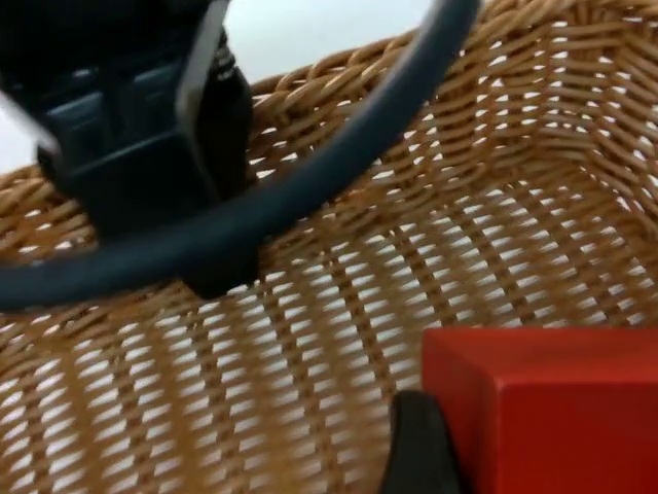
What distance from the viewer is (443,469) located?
0.279ft

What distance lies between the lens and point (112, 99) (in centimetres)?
11.1

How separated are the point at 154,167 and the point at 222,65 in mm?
61

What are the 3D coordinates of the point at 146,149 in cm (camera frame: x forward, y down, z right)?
(10.5, -1.9, -3.0)

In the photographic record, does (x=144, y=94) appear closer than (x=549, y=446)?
No

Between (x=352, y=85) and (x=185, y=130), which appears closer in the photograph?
(x=185, y=130)

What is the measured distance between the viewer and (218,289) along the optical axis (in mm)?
211

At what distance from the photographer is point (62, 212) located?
0.710ft

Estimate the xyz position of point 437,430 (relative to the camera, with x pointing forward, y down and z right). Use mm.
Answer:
(97, 26, 17)

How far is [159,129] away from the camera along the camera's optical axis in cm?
10.5

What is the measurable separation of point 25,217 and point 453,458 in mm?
180

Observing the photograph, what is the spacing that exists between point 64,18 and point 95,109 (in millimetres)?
32

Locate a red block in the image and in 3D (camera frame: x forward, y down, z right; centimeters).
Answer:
(545, 407), at (8.0, 1.8, 2.7)

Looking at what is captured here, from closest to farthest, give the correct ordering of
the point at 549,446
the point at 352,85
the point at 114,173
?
the point at 549,446 < the point at 114,173 < the point at 352,85

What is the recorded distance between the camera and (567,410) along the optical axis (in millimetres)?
80

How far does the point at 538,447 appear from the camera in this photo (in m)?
0.078

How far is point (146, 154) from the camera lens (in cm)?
10.6
